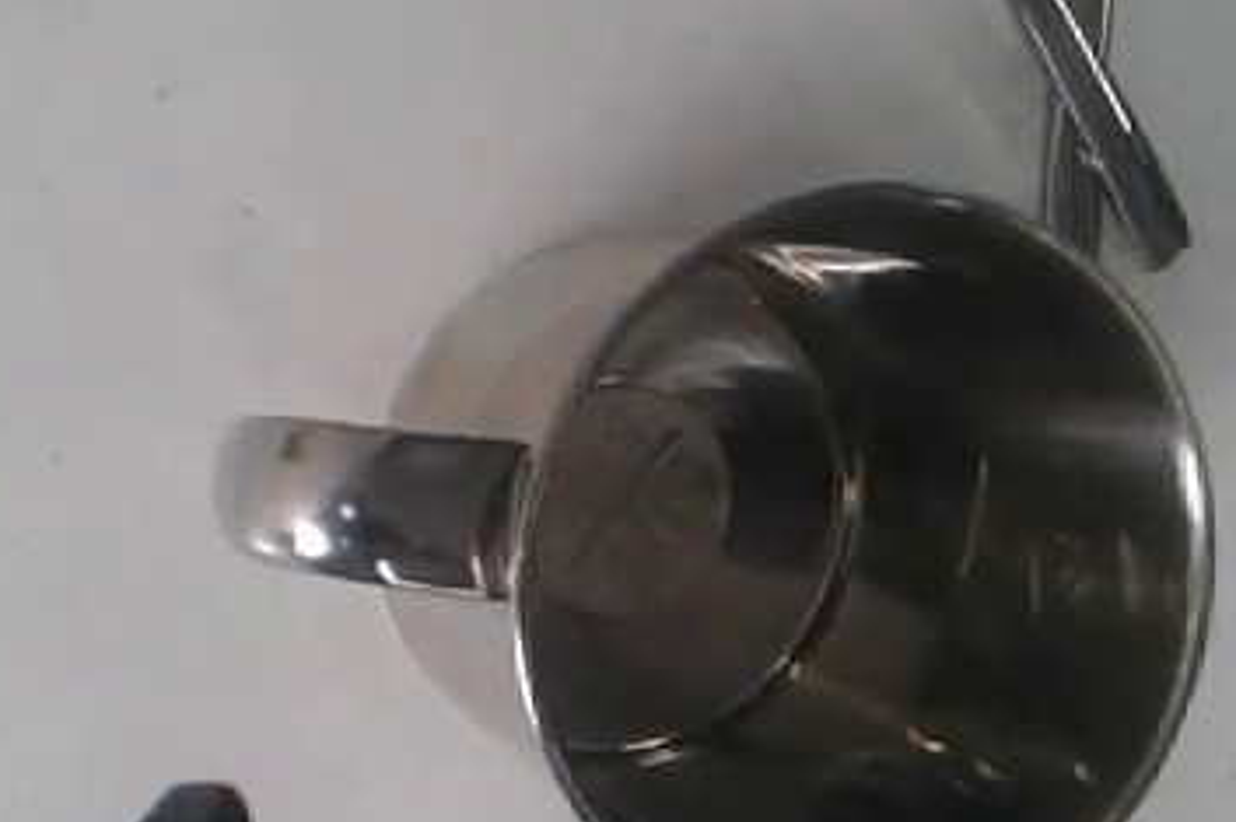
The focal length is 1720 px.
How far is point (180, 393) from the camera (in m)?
0.24
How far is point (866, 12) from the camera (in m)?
0.27
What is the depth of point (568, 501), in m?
0.24
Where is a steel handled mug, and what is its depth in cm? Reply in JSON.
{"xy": [775, 519], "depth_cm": 24.8}
